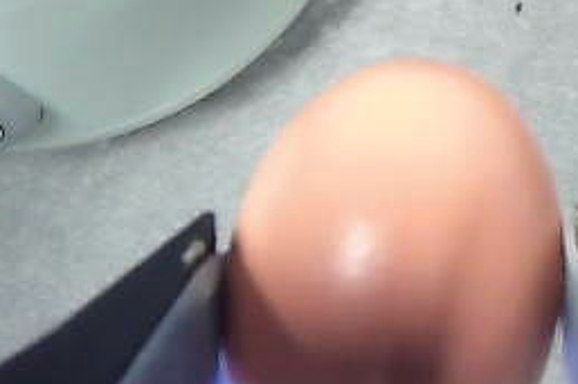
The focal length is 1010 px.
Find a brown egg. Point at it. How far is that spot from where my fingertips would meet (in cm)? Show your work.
Where the fingertips would meet: at (392, 239), depth ≈ 13.4 cm
Brown egg: at (392, 272), depth ≈ 10.8 cm
Ahead = object depth − fingertip depth = 10.8 − 13.4 = -2.6 cm
Right of the fingertips ≈ 0.0 cm
Down from the fingertips ≈ -0.1 cm
Distance = √(ahead² + right² + down²) = √((-2.6)² + 0.0² + (-0.1)²) = 2.6 cm
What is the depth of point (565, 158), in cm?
36.7
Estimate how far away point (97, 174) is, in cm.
38.8
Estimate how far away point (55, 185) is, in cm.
38.8
